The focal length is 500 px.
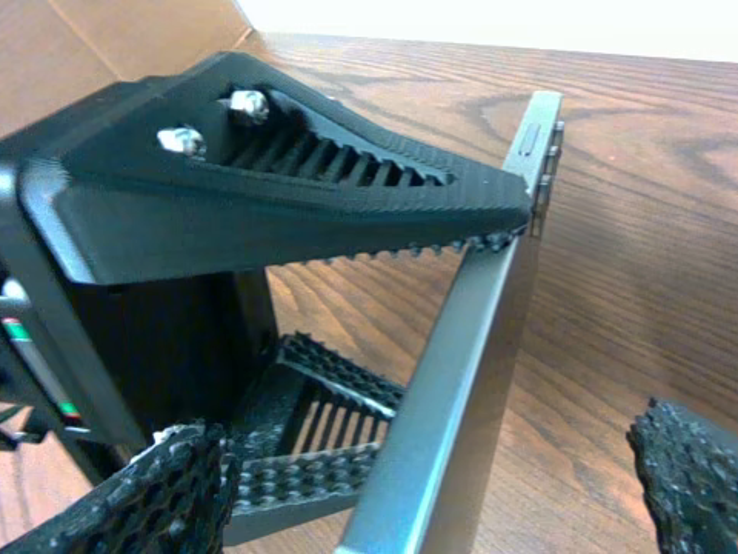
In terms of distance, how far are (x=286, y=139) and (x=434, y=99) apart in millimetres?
429

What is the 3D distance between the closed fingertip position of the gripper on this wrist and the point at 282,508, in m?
0.056

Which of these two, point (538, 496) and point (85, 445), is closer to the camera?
point (85, 445)

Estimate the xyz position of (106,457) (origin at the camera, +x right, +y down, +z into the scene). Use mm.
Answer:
(-61, 42, 122)

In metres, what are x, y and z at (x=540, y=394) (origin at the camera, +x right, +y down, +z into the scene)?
(0.101, 0.069, 0.286)

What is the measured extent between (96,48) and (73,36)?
28 millimetres

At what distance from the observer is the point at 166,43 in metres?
0.754

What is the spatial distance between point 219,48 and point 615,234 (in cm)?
70.9

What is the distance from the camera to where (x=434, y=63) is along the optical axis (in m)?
0.538

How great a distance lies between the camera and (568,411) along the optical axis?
27.3cm

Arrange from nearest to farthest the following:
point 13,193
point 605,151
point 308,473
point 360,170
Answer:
point 13,193 → point 360,170 → point 308,473 → point 605,151

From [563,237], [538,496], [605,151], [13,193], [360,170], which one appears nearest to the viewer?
[13,193]

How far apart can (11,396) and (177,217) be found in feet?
0.211

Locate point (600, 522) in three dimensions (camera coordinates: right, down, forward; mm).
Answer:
(114, 121, 236)

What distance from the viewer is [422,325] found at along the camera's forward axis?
350mm

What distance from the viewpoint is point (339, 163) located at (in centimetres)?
9.8

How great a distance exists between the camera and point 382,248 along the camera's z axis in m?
0.082

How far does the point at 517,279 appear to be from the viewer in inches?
3.71

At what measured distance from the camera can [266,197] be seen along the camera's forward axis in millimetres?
76

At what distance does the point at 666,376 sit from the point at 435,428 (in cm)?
25.6

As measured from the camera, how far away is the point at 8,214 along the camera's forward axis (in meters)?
0.071

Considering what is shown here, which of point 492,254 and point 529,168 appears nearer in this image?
point 492,254

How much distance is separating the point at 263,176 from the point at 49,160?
0.028 meters

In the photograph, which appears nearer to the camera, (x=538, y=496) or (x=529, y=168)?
(x=529, y=168)

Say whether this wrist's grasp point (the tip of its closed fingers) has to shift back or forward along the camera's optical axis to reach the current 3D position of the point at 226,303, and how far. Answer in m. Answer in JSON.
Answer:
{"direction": "forward", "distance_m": 0.047}

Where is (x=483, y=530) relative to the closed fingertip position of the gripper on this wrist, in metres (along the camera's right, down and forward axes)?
(0.053, 0.099, 0.164)

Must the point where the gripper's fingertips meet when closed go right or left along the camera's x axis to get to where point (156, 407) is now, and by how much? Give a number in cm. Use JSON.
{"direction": "left", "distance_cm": 5.3}
